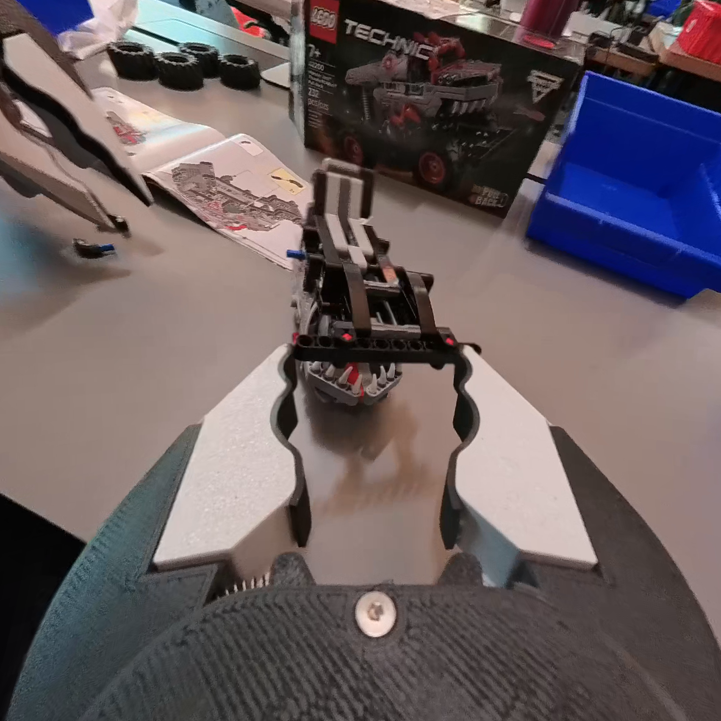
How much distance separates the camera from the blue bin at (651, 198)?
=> 499 millimetres
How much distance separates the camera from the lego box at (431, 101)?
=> 357 millimetres
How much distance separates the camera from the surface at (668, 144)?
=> 475 millimetres
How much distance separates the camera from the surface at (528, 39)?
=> 327 millimetres
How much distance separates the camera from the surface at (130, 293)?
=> 261 millimetres
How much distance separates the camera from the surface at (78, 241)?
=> 271 millimetres
